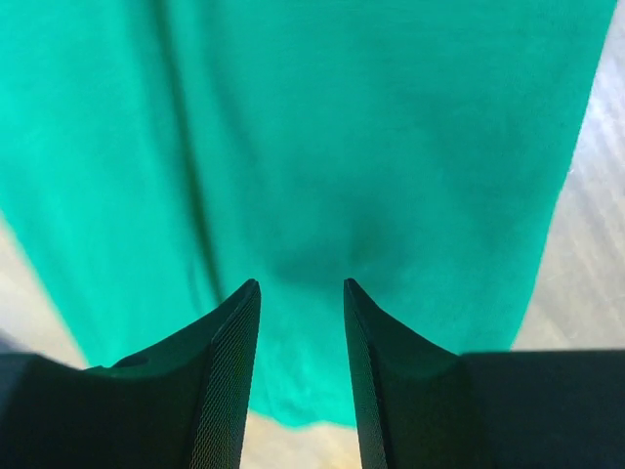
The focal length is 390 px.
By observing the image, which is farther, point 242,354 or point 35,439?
point 242,354

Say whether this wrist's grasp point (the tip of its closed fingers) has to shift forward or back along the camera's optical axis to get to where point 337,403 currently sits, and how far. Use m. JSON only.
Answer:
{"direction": "forward", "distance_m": 0.066}

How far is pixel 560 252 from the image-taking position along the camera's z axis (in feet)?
0.47

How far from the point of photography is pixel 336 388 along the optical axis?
0.21 meters

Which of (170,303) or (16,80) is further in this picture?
(170,303)

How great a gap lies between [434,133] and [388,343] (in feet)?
0.23

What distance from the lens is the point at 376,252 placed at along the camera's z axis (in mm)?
152

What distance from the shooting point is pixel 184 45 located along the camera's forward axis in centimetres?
12.5

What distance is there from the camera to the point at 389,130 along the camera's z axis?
0.405 feet

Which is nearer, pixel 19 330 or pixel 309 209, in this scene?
pixel 309 209

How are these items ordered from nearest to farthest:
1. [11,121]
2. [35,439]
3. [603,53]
[35,439] → [603,53] → [11,121]

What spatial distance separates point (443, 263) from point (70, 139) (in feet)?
0.53

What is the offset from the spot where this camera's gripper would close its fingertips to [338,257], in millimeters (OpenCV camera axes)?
(15, -11, 10)

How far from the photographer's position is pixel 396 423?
55 mm

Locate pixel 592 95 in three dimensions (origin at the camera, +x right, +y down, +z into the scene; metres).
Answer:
(0.081, -0.041, 0.111)

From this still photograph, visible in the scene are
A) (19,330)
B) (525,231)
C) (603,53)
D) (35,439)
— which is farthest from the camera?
(19,330)

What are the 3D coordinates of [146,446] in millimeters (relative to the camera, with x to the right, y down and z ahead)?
(-25, 31, 57)

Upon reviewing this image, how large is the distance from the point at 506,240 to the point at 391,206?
1.71 inches

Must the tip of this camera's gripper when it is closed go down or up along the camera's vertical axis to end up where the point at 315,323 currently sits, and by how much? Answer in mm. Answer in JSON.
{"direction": "down", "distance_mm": 22}

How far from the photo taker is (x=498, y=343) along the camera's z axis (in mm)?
172

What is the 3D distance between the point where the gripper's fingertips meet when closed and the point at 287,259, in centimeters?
2.0

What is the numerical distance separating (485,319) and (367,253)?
0.196 feet

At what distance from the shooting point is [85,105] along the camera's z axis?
0.15m

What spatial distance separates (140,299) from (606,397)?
0.22 metres

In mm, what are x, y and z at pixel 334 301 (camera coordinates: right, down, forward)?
(9, 29, 174)

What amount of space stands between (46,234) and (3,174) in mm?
35

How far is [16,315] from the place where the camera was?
10.21 inches
